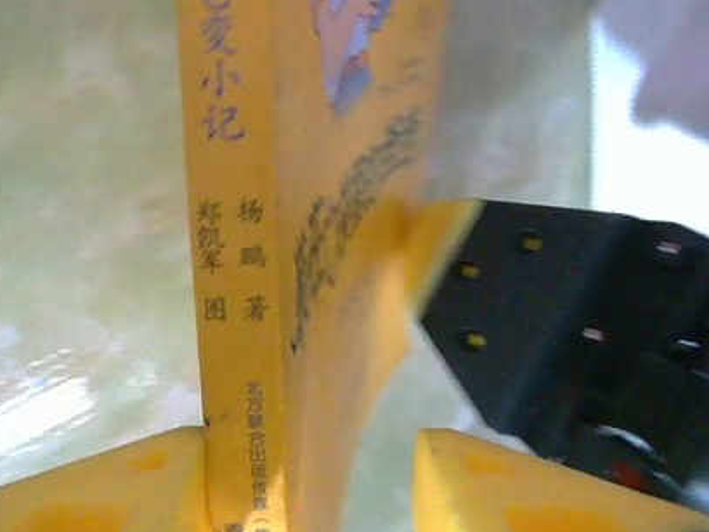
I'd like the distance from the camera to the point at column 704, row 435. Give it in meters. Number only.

0.140

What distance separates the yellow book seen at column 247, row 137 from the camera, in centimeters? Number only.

7.4

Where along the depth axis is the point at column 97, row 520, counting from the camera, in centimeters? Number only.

7.2

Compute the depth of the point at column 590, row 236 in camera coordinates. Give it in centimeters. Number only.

15.6

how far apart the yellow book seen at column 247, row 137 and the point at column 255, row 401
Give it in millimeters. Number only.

32

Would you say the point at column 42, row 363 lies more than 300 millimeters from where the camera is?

nope

